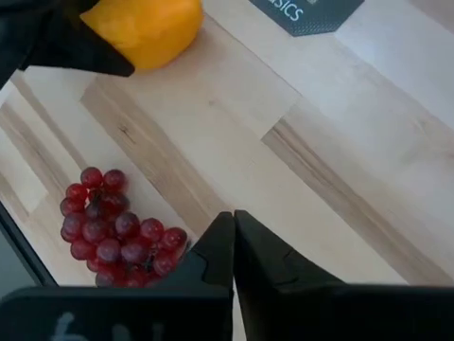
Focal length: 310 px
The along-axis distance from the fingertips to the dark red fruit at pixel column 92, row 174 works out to 141 millimetres.
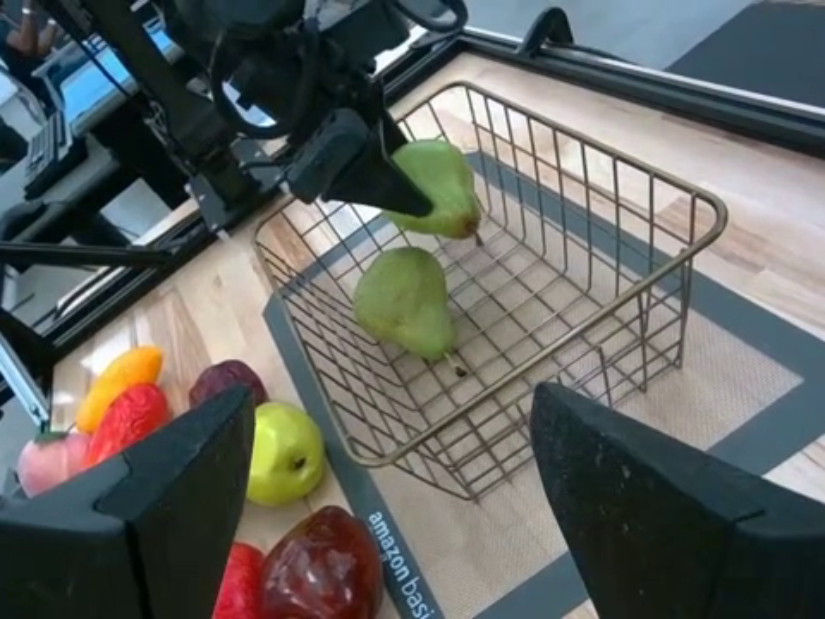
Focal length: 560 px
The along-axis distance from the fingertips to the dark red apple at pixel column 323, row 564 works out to 148 millimetres.
